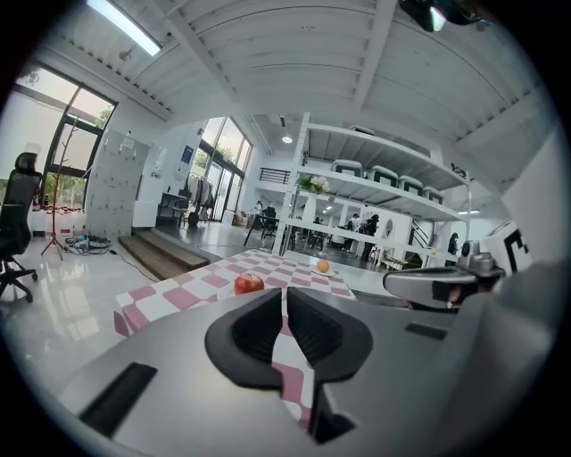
how far is the point at x=373, y=228 from the point at x=282, y=274 in real life
A rough figure will do.
=> Around 15 feet.
how far is the point at x=351, y=180 from the point at x=263, y=239 in real life
A rough figure will do.
=> Around 11 feet.
how far is the point at x=391, y=142 from the point at x=327, y=206 in real life
A rough figure will do.
=> Around 19 feet.
Let me know whether the point at x=282, y=274 is farther from the camera than 5 feet. True or false?
=> False.
Let me know the depth of the point at x=391, y=142. A rough figure will do.
=> Around 3 feet.
Give me the range from the camera to the point at x=219, y=121. A rough figure will do.
=> Around 12 feet.
Would you say the point at x=327, y=206 is behind the point at x=263, y=239, depth-wise, from the camera's view? True or false?
=> True.
